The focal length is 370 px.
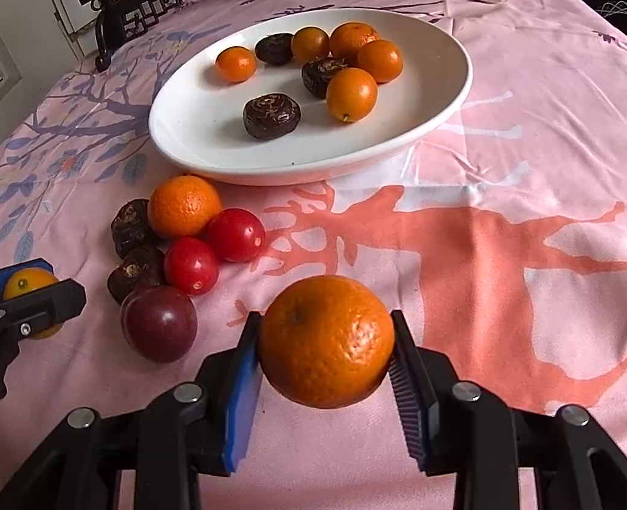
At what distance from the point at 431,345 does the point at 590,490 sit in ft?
0.380

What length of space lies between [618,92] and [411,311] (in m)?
0.280

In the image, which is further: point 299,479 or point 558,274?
point 558,274

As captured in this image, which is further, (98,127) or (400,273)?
(98,127)

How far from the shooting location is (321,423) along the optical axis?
0.492ft

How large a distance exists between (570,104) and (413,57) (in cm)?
13.9

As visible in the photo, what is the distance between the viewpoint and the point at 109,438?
2.61 inches

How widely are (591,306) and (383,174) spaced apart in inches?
5.67

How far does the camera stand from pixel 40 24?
949 millimetres

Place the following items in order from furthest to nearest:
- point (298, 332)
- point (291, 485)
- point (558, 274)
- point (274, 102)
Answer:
1. point (274, 102)
2. point (558, 274)
3. point (291, 485)
4. point (298, 332)

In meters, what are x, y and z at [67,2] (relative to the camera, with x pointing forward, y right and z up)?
(1.002, -1.016, 0.985)

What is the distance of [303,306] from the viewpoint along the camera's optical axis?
0.331 feet

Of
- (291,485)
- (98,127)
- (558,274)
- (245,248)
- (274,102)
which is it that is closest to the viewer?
(291,485)

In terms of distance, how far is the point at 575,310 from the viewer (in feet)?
0.476

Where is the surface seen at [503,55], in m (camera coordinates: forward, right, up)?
(0.278, 0.176, 0.183)

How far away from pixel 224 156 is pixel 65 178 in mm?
190

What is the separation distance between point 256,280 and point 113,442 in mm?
137

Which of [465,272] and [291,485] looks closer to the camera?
[291,485]

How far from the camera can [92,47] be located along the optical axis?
121.9 centimetres

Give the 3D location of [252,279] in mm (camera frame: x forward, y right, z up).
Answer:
(200, -33, -13)

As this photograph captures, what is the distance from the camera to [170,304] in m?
0.166

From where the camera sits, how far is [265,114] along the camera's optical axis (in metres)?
0.239

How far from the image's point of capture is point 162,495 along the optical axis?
50mm
